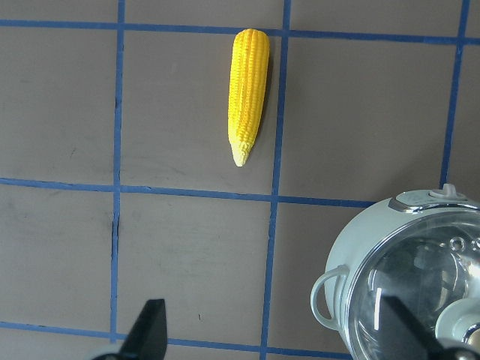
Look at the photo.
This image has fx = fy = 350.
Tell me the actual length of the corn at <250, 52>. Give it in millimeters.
184mm.
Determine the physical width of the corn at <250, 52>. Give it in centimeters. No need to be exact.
5cm.
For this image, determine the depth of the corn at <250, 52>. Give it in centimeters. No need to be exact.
46cm.
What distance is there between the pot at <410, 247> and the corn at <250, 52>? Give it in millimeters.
333mm.
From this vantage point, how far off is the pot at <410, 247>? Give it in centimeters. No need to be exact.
45cm.
